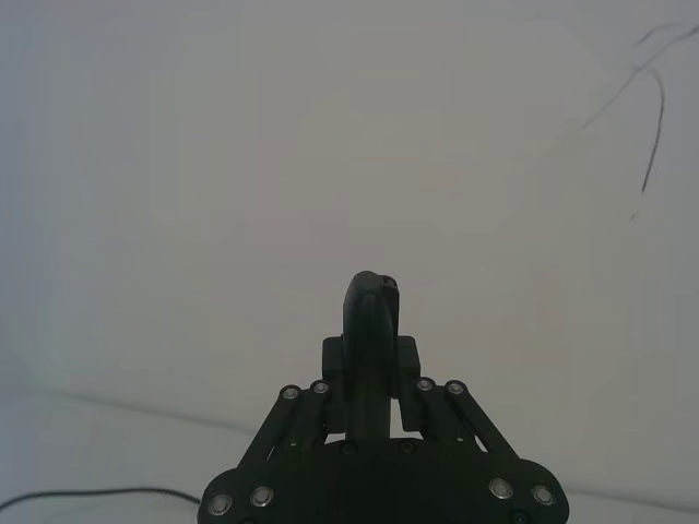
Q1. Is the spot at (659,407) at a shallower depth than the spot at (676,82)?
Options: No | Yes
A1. No

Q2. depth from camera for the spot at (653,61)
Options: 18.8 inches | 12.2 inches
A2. 12.2 inches

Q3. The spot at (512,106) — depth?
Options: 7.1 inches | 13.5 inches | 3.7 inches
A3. 13.5 inches

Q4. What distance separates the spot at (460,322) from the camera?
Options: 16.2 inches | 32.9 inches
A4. 16.2 inches

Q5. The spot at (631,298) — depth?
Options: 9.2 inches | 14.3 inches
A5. 14.3 inches

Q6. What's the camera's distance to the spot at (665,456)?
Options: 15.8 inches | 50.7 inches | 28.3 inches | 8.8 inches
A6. 15.8 inches

